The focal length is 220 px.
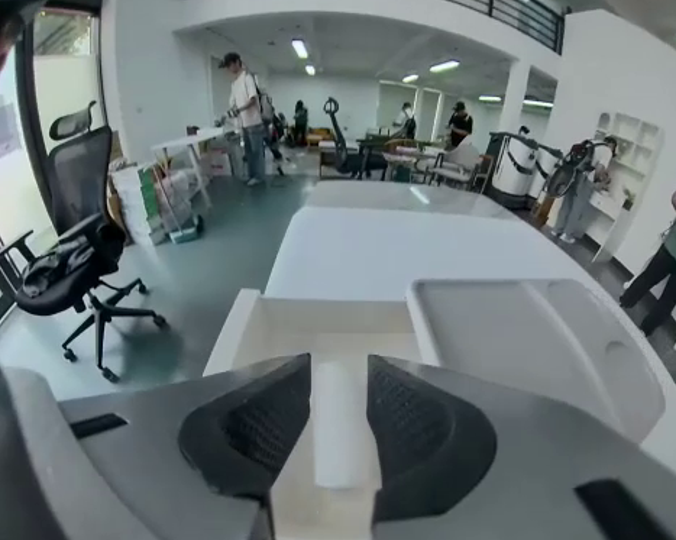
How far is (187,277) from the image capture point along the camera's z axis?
132.0cm

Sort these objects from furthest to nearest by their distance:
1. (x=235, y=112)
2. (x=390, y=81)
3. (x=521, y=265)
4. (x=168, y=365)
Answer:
(x=390, y=81) > (x=235, y=112) > (x=168, y=365) > (x=521, y=265)

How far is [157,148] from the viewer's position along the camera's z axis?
5.249 ft

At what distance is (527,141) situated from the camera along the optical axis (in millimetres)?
2053

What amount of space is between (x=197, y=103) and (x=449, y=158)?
13.599 feet

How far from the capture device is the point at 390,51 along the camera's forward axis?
3220 mm

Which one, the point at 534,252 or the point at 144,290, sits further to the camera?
the point at 144,290

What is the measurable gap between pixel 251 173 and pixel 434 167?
2.283 metres

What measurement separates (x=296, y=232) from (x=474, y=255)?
0.343 meters

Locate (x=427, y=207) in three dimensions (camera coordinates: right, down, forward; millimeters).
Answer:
(249, -171, 564)

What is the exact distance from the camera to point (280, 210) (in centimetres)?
215.3

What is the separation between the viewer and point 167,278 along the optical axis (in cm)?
129.0

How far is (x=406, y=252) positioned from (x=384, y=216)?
0.471 feet

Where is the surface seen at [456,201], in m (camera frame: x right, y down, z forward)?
(0.375, -0.211, 0.618)

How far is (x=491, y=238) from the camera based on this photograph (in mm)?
438

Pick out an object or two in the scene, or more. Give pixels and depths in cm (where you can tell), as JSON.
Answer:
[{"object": "box", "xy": [311, 307]}, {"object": "grey lid", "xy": [531, 335]}, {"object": "white table", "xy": [371, 242], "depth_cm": 39.4}]

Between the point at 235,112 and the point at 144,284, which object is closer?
the point at 144,284

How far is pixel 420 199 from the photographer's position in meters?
0.607
